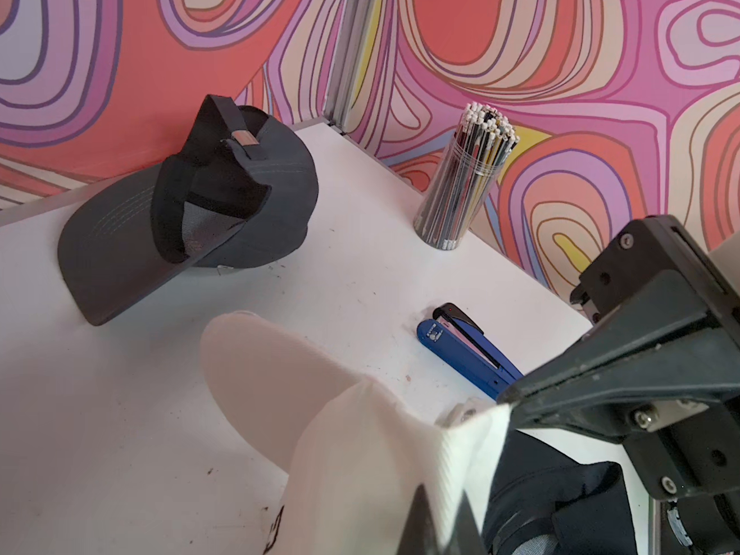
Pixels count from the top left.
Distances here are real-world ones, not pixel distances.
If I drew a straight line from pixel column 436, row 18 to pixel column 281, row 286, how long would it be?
46.8 centimetres

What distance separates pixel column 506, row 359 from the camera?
44.4 centimetres

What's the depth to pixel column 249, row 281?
45.4 centimetres

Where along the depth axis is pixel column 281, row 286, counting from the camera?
46.1 centimetres

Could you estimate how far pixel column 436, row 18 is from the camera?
60.5 centimetres

